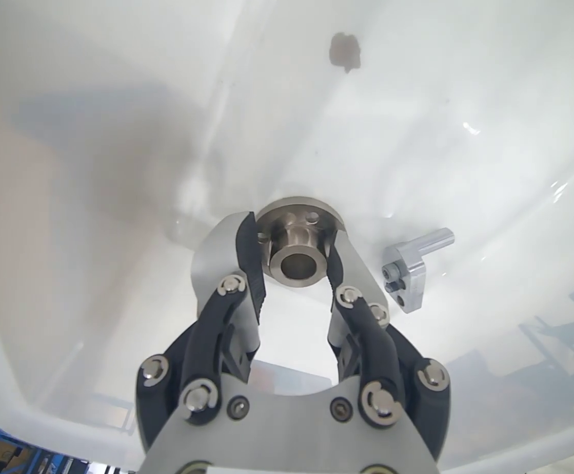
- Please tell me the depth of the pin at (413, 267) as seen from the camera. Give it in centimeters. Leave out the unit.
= 13
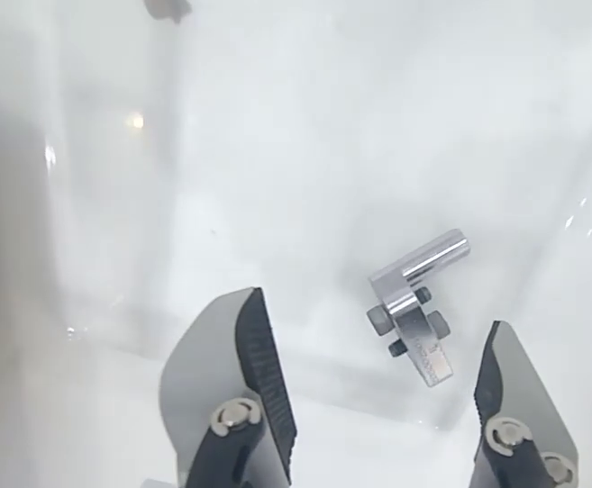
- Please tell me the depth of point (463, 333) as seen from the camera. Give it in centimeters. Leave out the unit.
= 15
